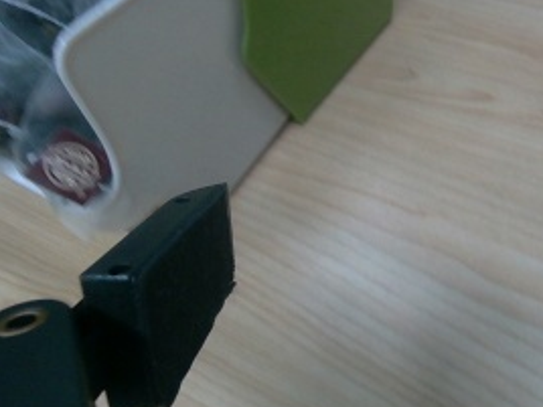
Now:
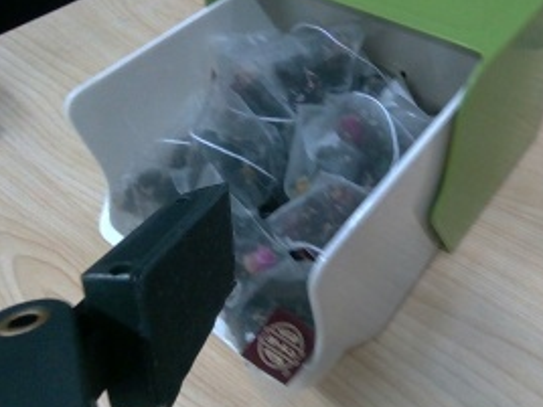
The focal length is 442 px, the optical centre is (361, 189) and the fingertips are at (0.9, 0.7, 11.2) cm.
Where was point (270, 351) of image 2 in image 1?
[58, 171]
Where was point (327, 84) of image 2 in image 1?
out of view
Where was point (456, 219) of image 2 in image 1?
[297, 82]
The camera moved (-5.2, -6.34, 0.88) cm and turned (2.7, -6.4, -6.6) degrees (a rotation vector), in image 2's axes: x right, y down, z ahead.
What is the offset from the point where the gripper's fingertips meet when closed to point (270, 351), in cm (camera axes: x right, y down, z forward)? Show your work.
In image 1: (58, 171)
Lens distortion: small
With the camera's turn undone = (58, 171) rotated by (-2.7, 6.4, 6.6) degrees = (129, 163)
Shift in y = 163 - 351 = -188 px
Pixels from centre = 163 - 189 = -26 px
Depth = (focal length × move down - pixels from centre × move ahead) / shift = (442 × (-6.34) - (-26) × 0.88) / (-188) = (-2802.28 - (-22.88)) / (-188) = -2779.4 / (-188) = 14.8 cm
Right of the camera = (x - centre x) × depth / focal length = (270 - 361) × 14.8 / 442 = -3.0 cm
Down from the camera = (y - centre y) × depth / focal length = (351 - 189) × 14.8 / 442 = 5.4 cm
From the fingertips = (right, down, depth) - fingertips = (-3.0, 5.4, 14.8) - (0.9, 0.7, 11.2) = (-3.9, 4.7, 3.6) cm
Would closing now pinch that exact spot? no
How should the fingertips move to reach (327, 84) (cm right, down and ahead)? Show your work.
In image 1: out of view, so can't triangulate
Estimated depth ≈ 20.3 cm
Right of the camera = (x - centre x) × depth / focal length = (327 - 361) × 20.3 / 442 = -1.6 cm
Down from the camera = (y - centre y) × depth / focal length = (84 - 189) × 20.3 / 442 = -4.8 cm
From the fingertips = (right, down, depth) - fingertips = (-1.6, -4.8, 20.3) - (0.9, 0.7, 11.2) = (-2.5, -5.5, 9.1) cm
Would closing now pinch that exact spot? no
